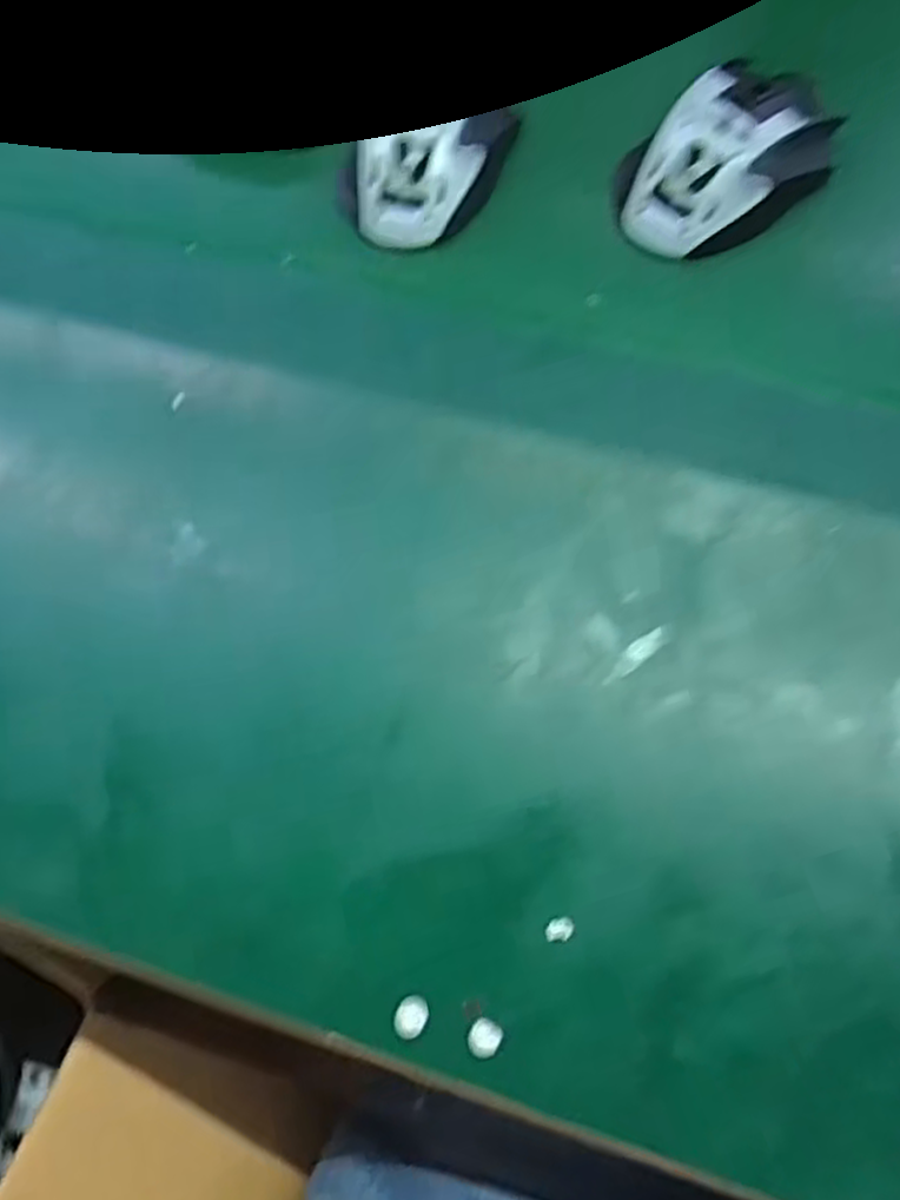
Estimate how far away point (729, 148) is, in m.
0.392
